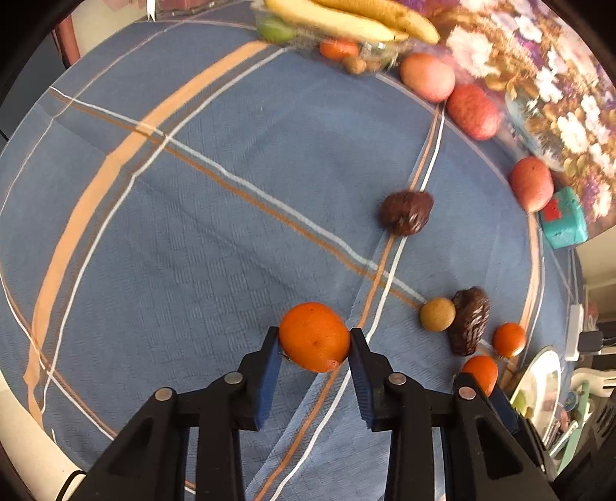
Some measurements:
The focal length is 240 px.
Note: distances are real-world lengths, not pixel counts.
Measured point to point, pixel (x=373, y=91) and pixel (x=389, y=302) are 8 inches apart.
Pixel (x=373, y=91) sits 8 inches from the camera.
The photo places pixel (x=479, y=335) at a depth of 6 inches.
